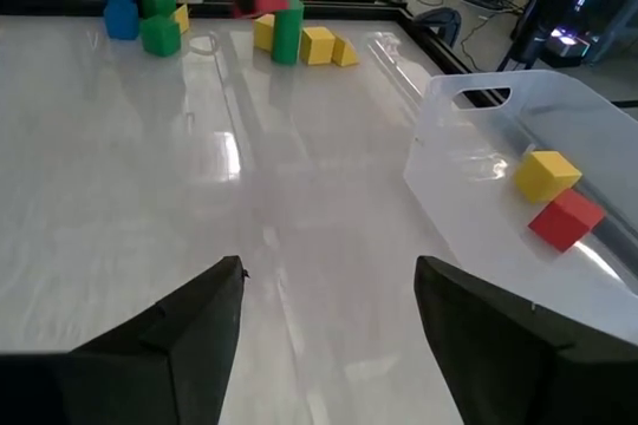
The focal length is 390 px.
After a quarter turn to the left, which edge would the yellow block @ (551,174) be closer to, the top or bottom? Top
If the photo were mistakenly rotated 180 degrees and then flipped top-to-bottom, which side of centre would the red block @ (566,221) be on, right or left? Left
